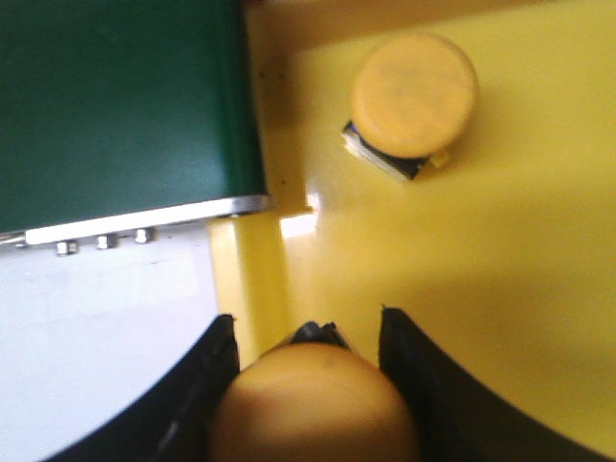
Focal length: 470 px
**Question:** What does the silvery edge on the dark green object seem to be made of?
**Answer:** Shiny metal

**Question:** How far off is the yellow tray located at (x=500, y=290) from whoever took this picture? (in centimetres) Leave out the unit.
**Answer:** 20.6

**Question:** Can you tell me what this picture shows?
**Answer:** A close-up view of a yellow tray-like surface beside a dark green object with a silvery edge, with one rounded orange object on the yellow and another between black gripper fingers.

**Question:** What's nearer the camera in this picture, point (x=311, y=170) or the spot located at (x=313, y=405)?
**Answer:** spot located at (x=313, y=405)

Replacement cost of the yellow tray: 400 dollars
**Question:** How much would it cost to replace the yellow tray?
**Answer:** 400 dollars

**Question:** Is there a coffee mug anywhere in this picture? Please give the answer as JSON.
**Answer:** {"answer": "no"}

**Question:** Estimate the real-world distance between the spot located at (x=313, y=405) and point (x=180, y=183). (in centimetres) Leave out the unit.
**Answer:** 9.1

**Question:** What is the true 3D distance from point (x=415, y=235) to the yellow tray located at (x=500, y=290)? (in centimetres) Leave out the unit.
**Answer:** 4.3

